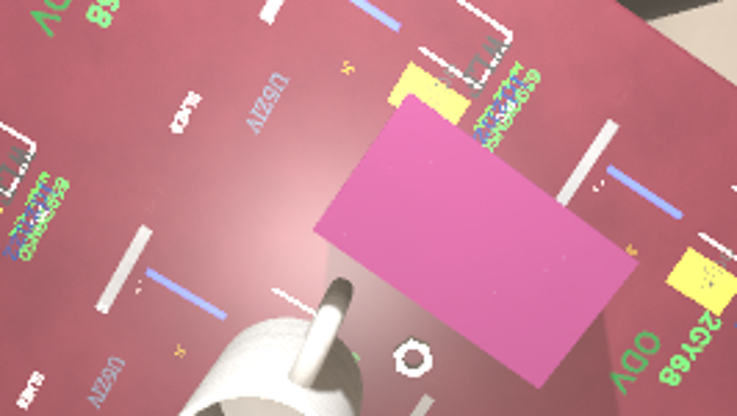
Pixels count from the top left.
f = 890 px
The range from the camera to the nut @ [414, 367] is 41.4 cm.
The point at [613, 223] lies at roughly 40.6 cm from the camera.
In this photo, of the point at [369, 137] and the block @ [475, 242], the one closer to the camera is the block @ [475, 242].
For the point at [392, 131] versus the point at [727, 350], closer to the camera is the point at [392, 131].
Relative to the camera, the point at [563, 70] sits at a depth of 39.9 cm.
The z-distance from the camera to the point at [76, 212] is 41.7 cm.
